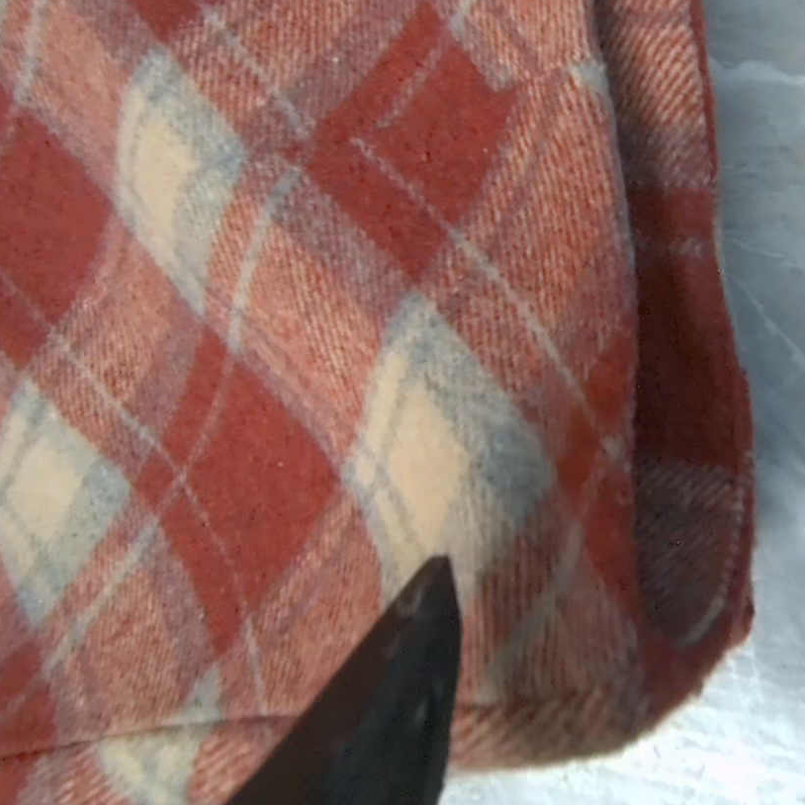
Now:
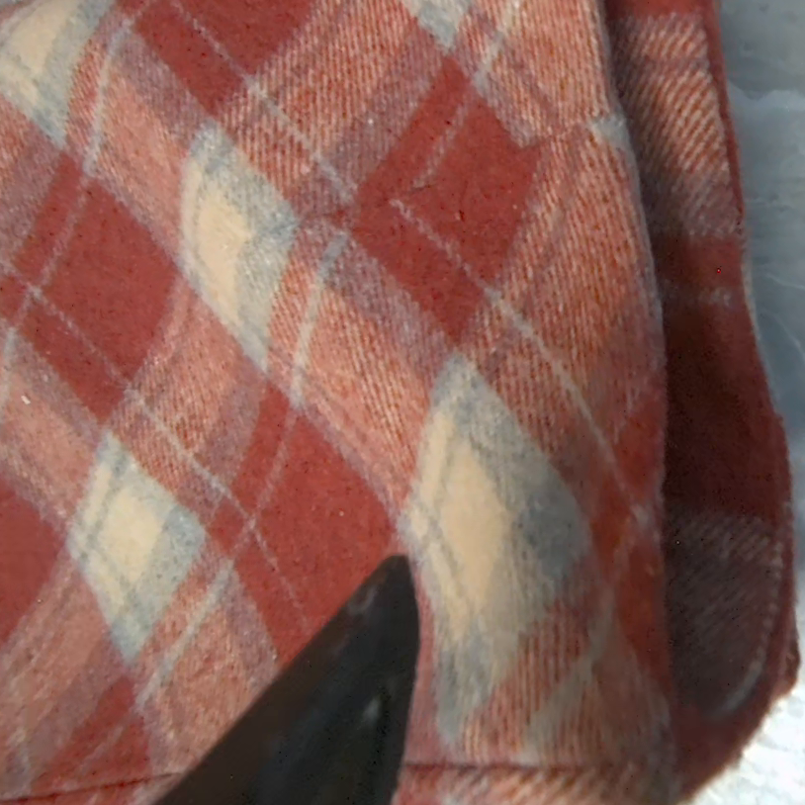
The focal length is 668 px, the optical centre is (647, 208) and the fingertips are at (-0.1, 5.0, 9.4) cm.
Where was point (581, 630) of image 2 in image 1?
[544, 566]
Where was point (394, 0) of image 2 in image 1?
out of view
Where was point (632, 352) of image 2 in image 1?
[604, 292]
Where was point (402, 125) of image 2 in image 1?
[370, 64]
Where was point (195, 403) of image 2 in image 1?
[126, 349]
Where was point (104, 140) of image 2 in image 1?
[38, 66]
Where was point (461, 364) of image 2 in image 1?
[419, 303]
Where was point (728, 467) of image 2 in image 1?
[691, 417]
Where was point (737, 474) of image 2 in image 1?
[700, 424]
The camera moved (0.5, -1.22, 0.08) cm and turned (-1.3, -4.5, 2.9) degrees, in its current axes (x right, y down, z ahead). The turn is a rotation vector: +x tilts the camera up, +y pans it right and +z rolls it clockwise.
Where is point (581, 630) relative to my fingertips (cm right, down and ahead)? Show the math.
Same point in image 1: (544, 566)
Lens distortion: small
Without the rotation = (544, 566) rotated by (1.3, 4.5, -2.9) degrees = (615, 547)
Shift in y = 547 - 630 = -83 px
Pixels from centre = 547 - 208 = 339 px
Depth = (focal length * move down - pixels from centre * move ahead) / shift = (668 * (-1.22) - 339 * 0.08) / (-83) = (-814.96 - 27.12) / (-83) = -842.08 / (-83) = 10.1 cm
Right of the camera: about -1.0 cm
Down from the camera: about 6.0 cm
Offset = (right, down, depth) - fingertips = (-1.0, 6.0, 10.1) - (-0.1, 5.0, 9.4) = (-0.9, 1.0, 0.7) cm
Between the fingers? maybe
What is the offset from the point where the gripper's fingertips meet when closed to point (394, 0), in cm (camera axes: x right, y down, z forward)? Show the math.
Same point in image 1: out of view, so can't triangulate
Estimated depth: about 14.8 cm
Right of the camera: about -5.6 cm
Down from the camera: about -4.3 cm
Offset = (right, down, depth) - fingertips = (-5.6, -4.3, 14.8) - (-0.1, 5.0, 9.4) = (-5.5, -9.3, 5.4) cm
Between the fingers? no
